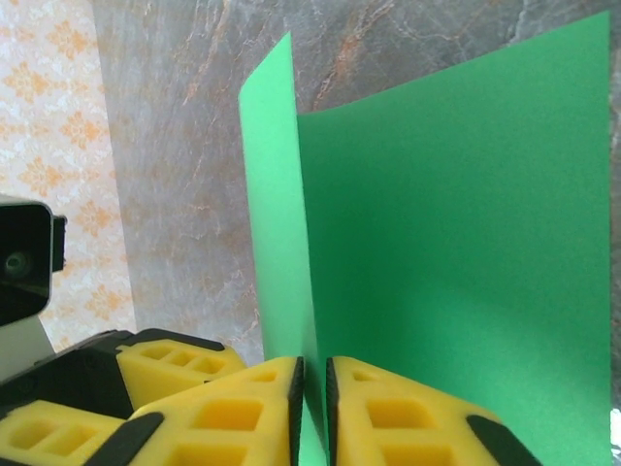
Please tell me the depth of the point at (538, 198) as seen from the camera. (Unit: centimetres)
It's about 8.9 cm away.
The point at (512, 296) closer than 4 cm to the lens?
nope
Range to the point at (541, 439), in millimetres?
It's about 96 mm away.
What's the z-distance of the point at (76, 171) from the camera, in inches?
That's 23.9 in.
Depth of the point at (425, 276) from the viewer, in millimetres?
The depth is 117 mm.
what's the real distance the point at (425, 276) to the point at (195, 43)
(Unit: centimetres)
Looks like 22.3 cm.
